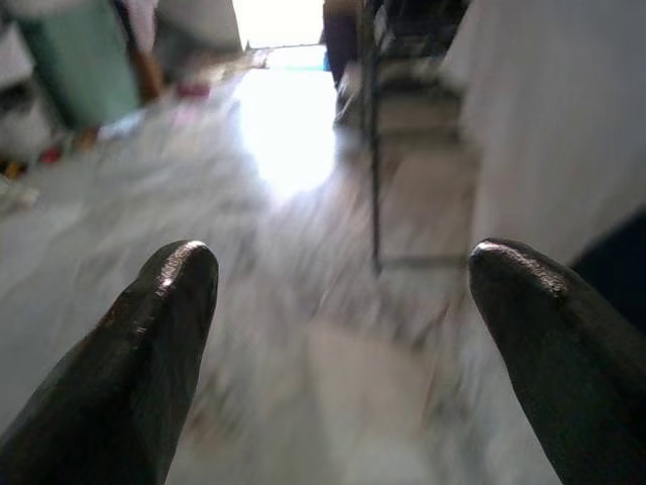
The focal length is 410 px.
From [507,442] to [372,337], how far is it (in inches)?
13.50

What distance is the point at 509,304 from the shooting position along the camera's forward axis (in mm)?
86

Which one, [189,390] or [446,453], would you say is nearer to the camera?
[189,390]

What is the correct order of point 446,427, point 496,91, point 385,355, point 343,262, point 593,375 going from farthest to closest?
point 343,262 → point 385,355 → point 446,427 → point 496,91 → point 593,375

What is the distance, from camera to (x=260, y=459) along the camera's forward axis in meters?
0.794

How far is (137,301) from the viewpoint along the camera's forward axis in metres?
0.070

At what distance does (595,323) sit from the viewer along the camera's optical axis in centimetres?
6.5

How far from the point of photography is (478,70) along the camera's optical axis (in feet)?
2.071

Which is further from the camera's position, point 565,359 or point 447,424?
point 447,424

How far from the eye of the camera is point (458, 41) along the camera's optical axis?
26.31 inches

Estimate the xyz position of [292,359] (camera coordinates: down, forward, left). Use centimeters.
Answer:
(27.1, 94.3, 7.8)

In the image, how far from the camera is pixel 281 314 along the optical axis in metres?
1.046

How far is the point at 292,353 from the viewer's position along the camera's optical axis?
3.132 ft

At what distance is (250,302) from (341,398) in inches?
14.22

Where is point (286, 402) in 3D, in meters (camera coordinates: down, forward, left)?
(0.342, 0.867, 0.085)

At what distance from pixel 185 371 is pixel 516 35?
607 millimetres

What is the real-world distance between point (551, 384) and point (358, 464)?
2.675ft

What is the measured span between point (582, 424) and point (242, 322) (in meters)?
1.015

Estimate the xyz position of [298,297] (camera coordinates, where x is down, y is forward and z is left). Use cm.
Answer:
(14.9, 108.9, 7.4)

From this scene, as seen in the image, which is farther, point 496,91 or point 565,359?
point 496,91

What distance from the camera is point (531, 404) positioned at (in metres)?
0.080

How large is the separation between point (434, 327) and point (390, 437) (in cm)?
28.4

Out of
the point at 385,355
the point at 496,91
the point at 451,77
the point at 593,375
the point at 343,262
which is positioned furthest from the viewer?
the point at 343,262
